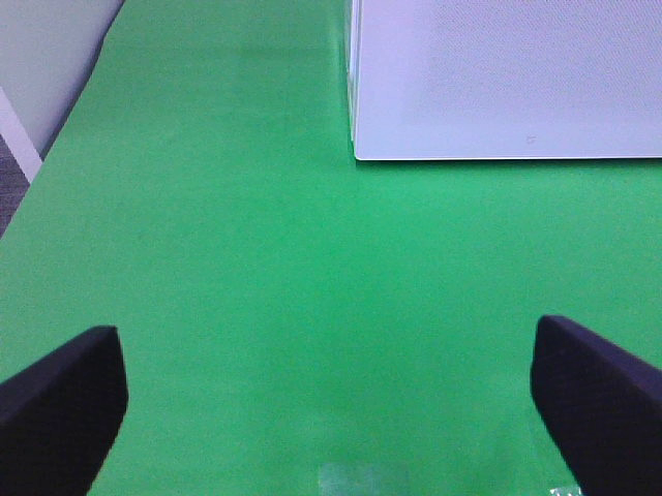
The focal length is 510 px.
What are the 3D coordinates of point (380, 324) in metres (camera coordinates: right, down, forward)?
(0.041, 0.081, 0.413)

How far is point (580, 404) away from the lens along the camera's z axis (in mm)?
102

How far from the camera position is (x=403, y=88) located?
47.0 cm

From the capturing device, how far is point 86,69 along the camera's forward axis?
0.695 metres

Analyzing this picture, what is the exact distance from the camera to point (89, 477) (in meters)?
0.104

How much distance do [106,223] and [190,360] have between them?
0.180 meters

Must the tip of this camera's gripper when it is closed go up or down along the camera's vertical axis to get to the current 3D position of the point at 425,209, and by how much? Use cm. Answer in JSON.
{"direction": "up", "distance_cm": 4.8}

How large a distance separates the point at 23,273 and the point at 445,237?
0.380 meters

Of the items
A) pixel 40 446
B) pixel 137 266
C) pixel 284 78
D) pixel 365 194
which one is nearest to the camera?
pixel 40 446

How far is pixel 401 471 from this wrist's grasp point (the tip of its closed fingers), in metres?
0.260

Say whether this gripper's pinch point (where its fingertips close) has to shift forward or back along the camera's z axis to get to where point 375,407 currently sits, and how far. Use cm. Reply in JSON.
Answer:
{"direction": "forward", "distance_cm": 24.8}

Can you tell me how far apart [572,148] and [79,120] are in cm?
54.8

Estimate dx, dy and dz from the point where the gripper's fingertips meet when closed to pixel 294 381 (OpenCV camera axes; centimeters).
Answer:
(-2.6, 8.6, 26.3)

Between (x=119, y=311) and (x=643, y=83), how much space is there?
0.505 m

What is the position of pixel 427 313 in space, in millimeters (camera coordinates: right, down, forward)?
(81, 72, 419)

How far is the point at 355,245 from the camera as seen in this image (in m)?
0.469

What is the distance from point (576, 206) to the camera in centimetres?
49.3

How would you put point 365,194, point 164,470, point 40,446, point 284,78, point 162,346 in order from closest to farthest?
point 40,446
point 164,470
point 162,346
point 365,194
point 284,78

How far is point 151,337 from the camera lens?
0.411m

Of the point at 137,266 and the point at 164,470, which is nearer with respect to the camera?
the point at 164,470

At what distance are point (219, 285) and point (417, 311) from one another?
0.170 m

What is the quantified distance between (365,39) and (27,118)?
1.315ft

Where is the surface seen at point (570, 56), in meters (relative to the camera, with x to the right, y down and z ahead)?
(0.212, -0.149, 0.452)

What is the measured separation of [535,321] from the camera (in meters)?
0.411

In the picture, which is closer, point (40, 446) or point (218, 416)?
point (40, 446)

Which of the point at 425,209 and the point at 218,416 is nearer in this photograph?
the point at 218,416

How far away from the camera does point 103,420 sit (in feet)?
0.360
